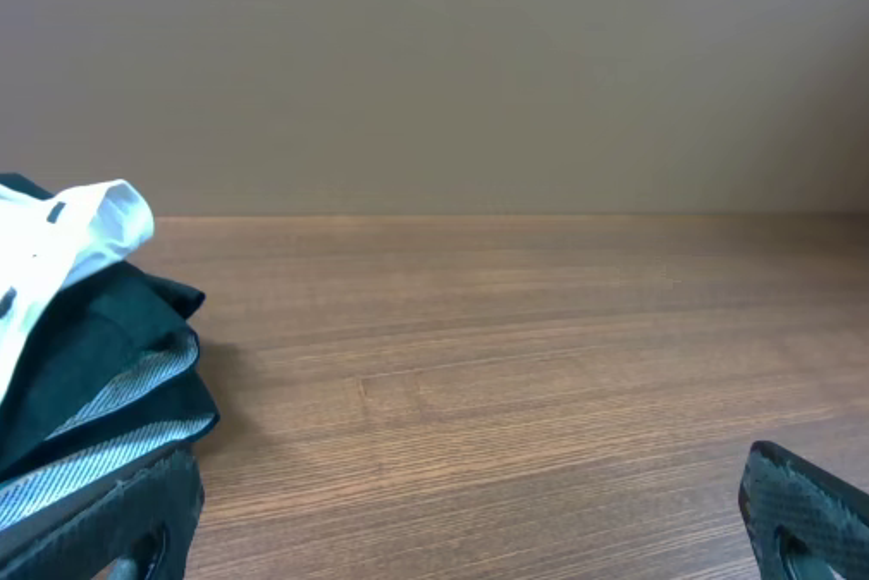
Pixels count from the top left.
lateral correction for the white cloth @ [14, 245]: Left
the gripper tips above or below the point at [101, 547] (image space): Above
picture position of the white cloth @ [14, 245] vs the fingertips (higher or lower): Higher
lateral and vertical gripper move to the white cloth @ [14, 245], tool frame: 207 millimetres to the left; 26 millimetres down
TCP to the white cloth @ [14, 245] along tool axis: 156 millimetres
